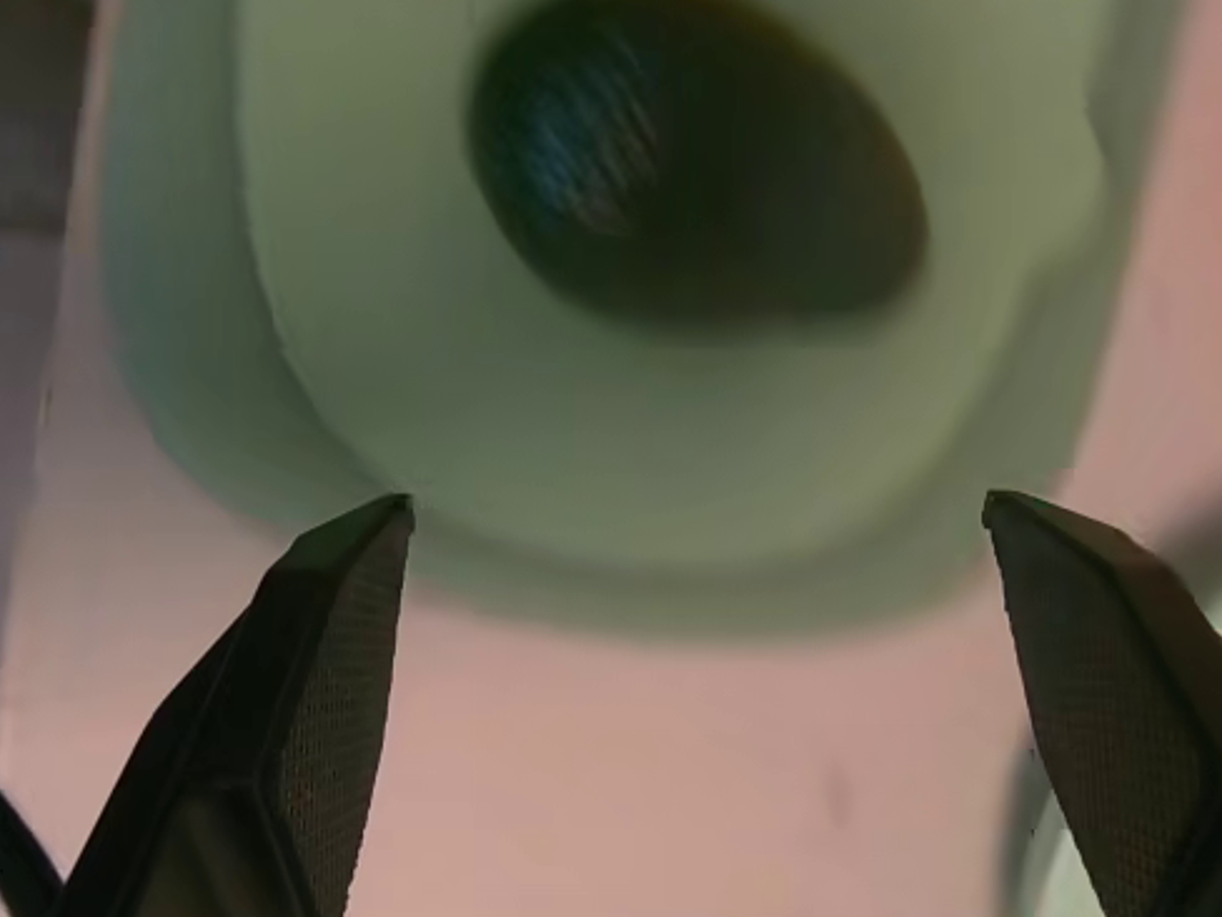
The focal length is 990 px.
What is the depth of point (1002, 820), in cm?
24.1
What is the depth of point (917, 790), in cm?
23.4
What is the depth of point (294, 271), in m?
0.189
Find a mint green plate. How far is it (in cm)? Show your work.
Position in the image: (609, 479)
Opposite edges: (103, 251), (1125, 251)
Span in the image = 1125 − 103 = 1022 px
Physical span ≈ 21.5 cm
Depth = focal length × physical span ÷ span in the image = 990 × 21.5 ÷ 1022 = 20.8 cm
